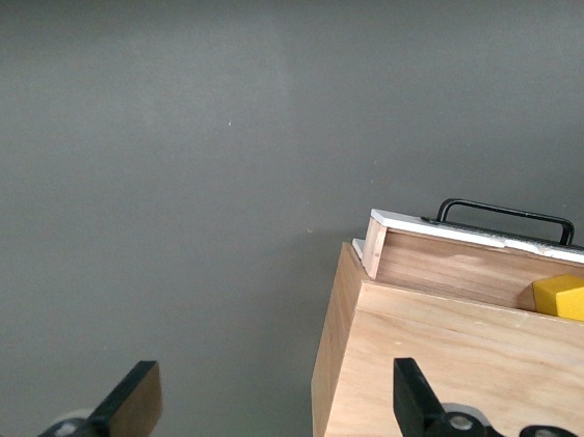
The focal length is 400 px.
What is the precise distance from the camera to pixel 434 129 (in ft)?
1.995

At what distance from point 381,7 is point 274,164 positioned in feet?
0.891

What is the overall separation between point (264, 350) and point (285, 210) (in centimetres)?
24.3

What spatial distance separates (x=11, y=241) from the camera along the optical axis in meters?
0.656

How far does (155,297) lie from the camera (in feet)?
2.183

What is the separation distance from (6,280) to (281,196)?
475 mm

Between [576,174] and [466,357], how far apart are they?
1.218 feet

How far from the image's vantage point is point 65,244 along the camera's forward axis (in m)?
0.654

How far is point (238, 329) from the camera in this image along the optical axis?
67.2 cm

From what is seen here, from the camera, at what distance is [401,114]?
0.606m

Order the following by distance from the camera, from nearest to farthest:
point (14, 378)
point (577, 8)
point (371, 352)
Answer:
point (371, 352), point (577, 8), point (14, 378)

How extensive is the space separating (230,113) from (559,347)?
52.9cm

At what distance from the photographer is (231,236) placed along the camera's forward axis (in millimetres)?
644

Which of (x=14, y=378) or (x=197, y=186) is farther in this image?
(x=14, y=378)

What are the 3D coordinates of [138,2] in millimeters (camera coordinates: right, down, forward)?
(-219, -308, 589)

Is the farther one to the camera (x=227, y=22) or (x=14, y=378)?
(x=14, y=378)

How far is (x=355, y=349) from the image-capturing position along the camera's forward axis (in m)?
0.450

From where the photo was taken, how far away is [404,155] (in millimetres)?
616

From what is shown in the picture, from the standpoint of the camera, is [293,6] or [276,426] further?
[276,426]

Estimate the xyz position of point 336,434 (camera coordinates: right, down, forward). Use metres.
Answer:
(0.053, 0.258, 0.468)

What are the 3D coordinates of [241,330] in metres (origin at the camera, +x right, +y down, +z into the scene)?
(-0.084, 0.189, 0.672)

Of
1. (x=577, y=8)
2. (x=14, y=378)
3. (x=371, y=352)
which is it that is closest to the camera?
(x=371, y=352)

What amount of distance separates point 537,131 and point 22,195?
80.6 cm
